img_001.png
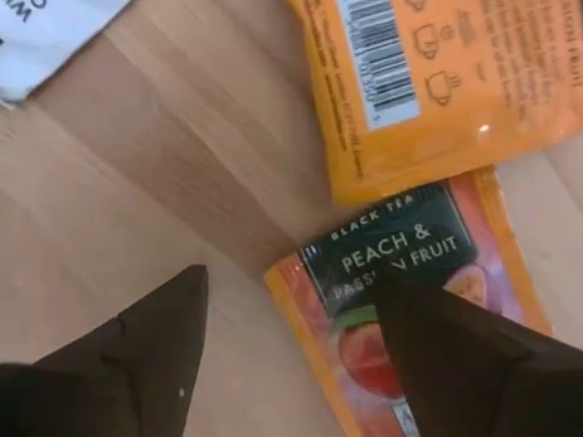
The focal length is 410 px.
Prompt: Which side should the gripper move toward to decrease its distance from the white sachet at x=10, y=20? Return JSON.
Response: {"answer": "left"}

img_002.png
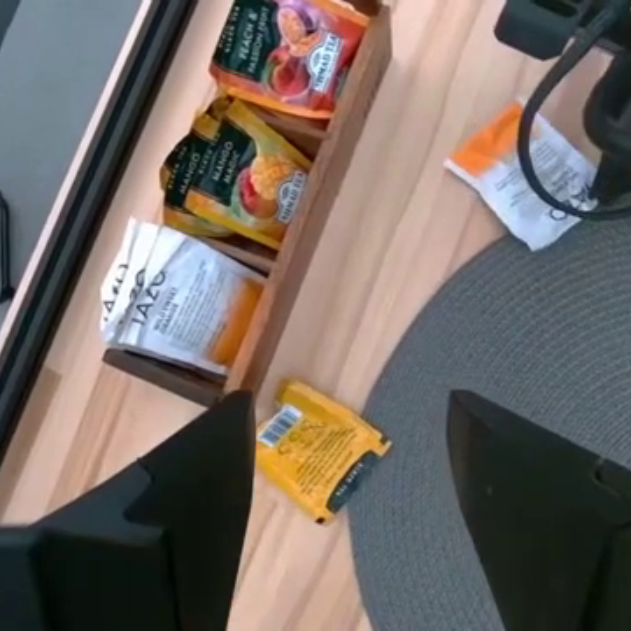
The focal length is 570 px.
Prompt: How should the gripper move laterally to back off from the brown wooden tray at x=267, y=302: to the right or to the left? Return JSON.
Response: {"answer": "right"}

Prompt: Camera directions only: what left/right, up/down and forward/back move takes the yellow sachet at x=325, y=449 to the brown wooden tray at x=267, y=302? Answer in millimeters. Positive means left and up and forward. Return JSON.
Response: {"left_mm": 32, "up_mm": 84, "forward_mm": -27}

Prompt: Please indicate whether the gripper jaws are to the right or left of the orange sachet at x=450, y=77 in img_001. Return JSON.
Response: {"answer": "left"}

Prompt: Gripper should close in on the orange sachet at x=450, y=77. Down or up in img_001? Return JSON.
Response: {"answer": "up"}

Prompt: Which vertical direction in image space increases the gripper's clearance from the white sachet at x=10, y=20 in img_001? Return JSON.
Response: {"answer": "down"}

